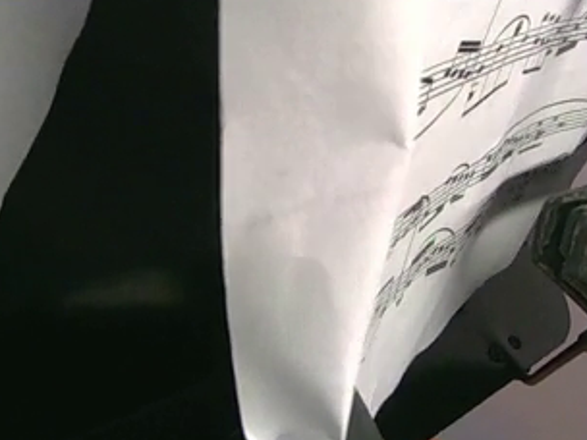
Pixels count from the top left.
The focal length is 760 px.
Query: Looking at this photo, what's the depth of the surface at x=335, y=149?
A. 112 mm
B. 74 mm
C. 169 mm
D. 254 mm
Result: B. 74 mm
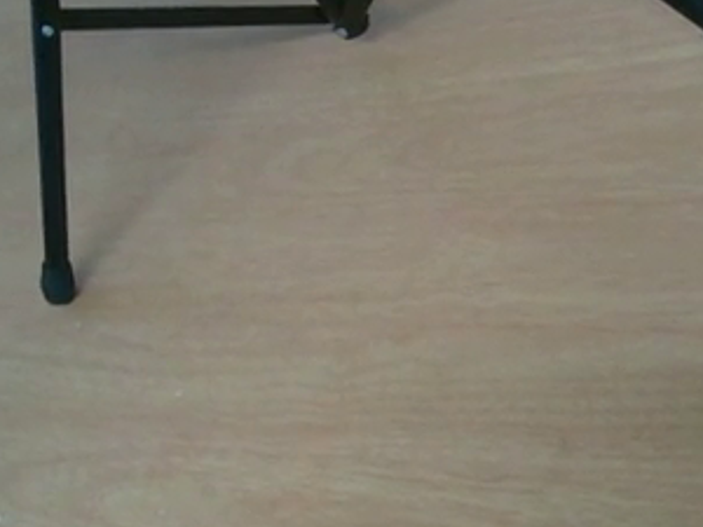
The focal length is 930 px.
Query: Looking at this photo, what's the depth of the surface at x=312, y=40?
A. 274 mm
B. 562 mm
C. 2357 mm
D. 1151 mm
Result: B. 562 mm
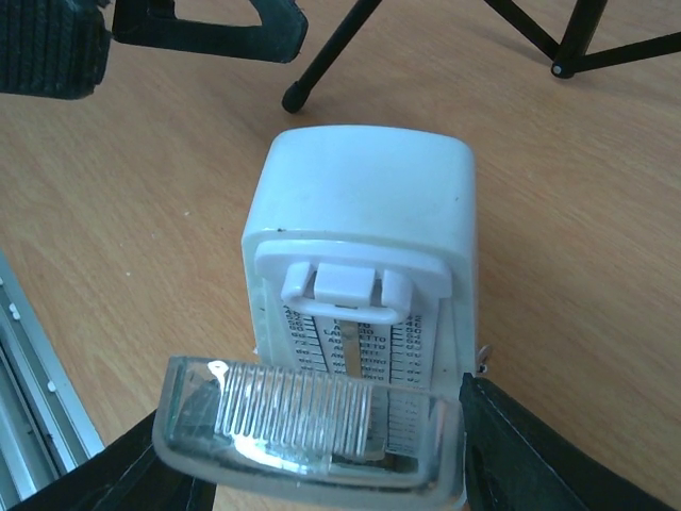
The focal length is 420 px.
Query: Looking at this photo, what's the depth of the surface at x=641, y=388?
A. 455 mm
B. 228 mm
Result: B. 228 mm
